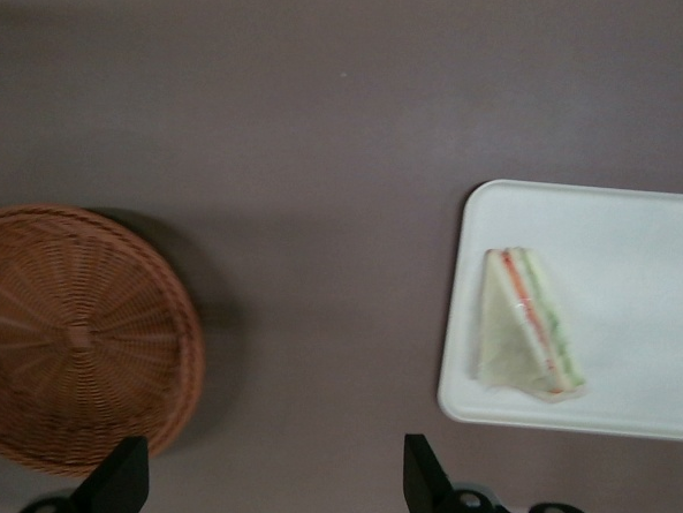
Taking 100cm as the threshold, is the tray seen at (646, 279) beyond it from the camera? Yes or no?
no
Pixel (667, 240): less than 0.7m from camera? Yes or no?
yes
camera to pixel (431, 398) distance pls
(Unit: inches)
The camera is 19.7in from pixel (431, 398).
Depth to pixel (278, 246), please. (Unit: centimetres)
Roughly 47.1cm.
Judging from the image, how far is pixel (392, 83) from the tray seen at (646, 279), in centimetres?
roughly 33.3cm
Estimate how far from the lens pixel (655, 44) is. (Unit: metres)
I'd say 0.424m.
